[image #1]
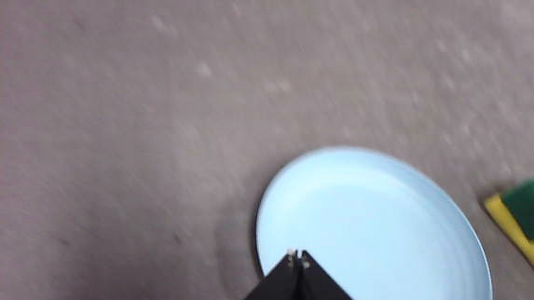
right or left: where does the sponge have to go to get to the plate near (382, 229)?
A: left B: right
A
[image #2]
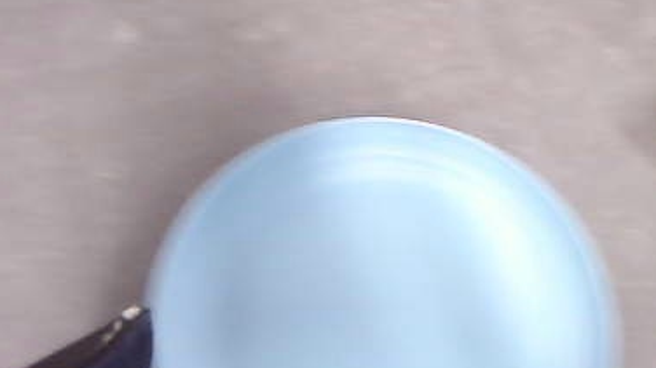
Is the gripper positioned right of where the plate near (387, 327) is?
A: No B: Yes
B
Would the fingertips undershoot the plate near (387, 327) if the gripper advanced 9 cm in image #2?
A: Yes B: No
A
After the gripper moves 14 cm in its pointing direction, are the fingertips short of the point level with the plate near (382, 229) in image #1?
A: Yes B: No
A
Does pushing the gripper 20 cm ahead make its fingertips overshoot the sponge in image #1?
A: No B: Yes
A
